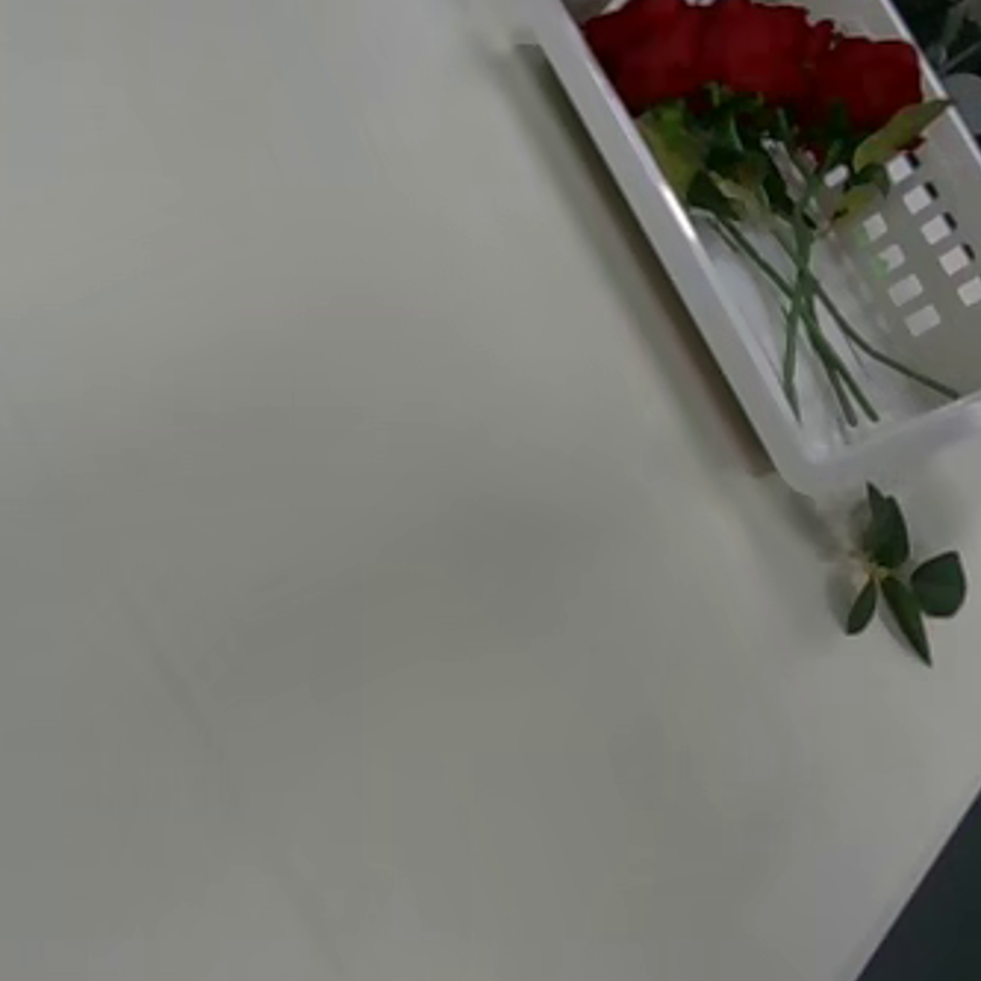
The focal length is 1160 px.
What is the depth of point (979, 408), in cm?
60.1
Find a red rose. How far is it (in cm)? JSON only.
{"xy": [870, 81], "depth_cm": 73.8}
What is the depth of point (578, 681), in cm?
52.5
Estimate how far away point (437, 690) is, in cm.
47.7
